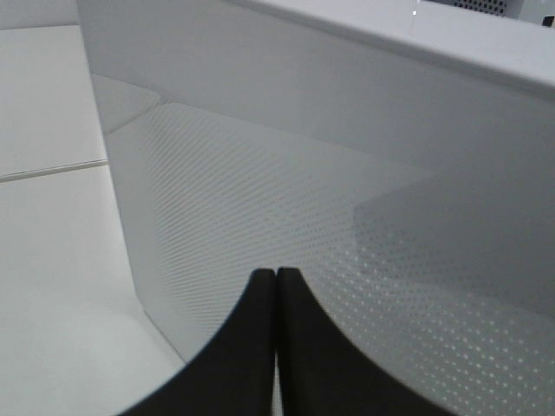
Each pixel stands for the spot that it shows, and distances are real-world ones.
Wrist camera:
Operator: Say how far point 13,382 is from point 183,38.
Robot: About 267 millimeters apart.
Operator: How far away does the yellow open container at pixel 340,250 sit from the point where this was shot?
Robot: I don't see any yellow open container in this image.
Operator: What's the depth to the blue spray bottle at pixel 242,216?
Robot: I can't answer that: there isn't a blue spray bottle in the photo.
